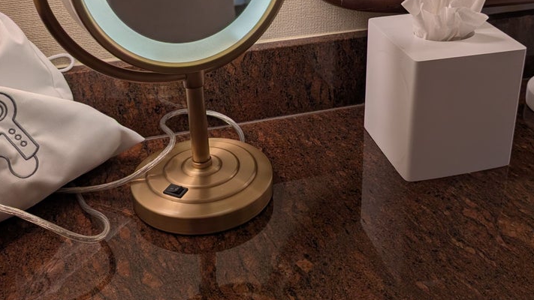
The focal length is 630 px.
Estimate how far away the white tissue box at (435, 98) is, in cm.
74.0
